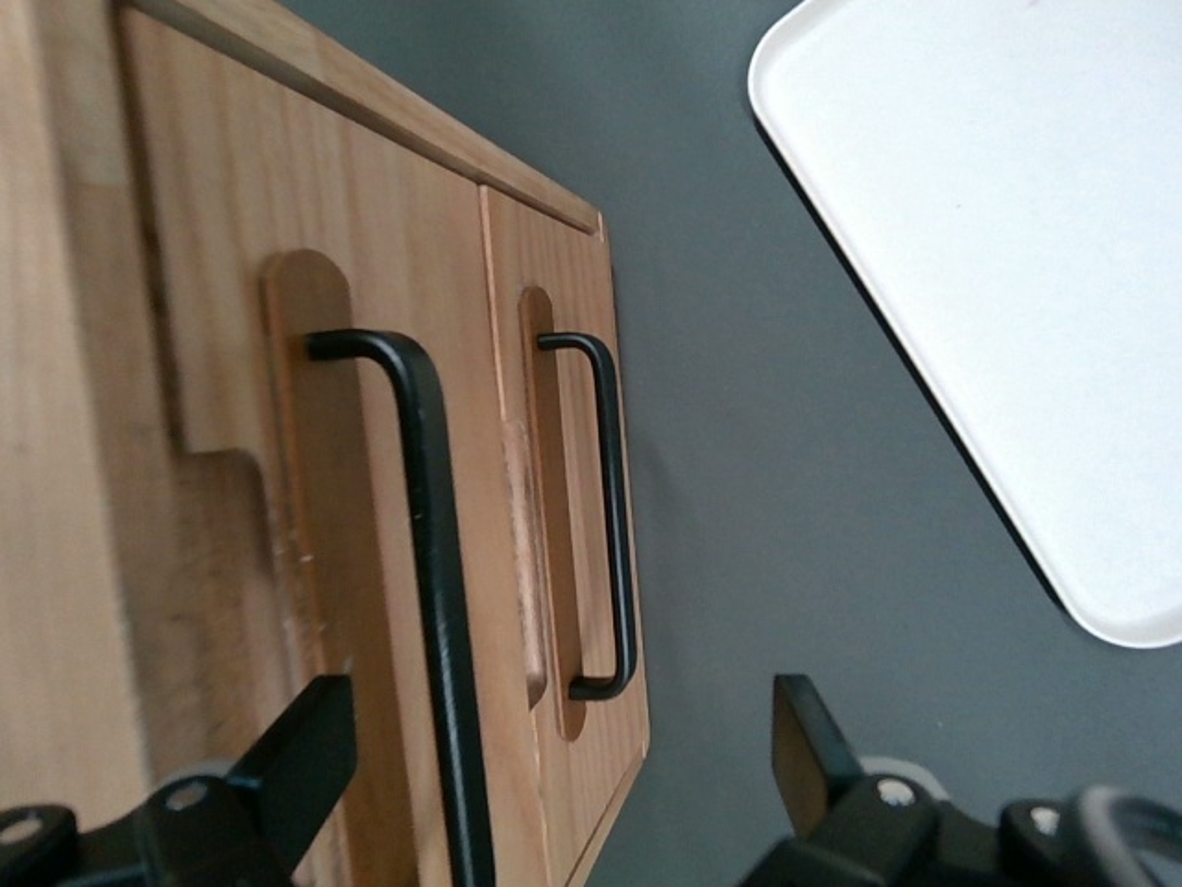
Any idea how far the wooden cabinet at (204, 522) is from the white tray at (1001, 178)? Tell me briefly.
Approximately 39.7 cm.
